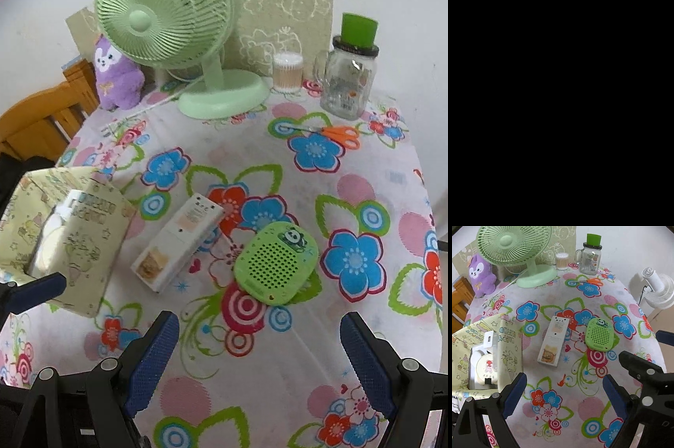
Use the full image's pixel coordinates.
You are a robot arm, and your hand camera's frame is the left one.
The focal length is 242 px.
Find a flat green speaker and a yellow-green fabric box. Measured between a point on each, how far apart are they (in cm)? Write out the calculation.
Flat green speaker: pixel (277, 263), depth ≈ 25.5 cm
Yellow-green fabric box: pixel (92, 249), depth ≈ 22.4 cm
Difference across the image ≈ 20.5 cm
Depth difference = 25.5 − 22.4 = 3.1 cm
Straight-line distance = √(difference across the image² + depth difference²) = √(20.5² + 3.1²) = 20.7 cm
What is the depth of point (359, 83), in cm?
28.1
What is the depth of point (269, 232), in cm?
26.8
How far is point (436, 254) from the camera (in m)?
0.257
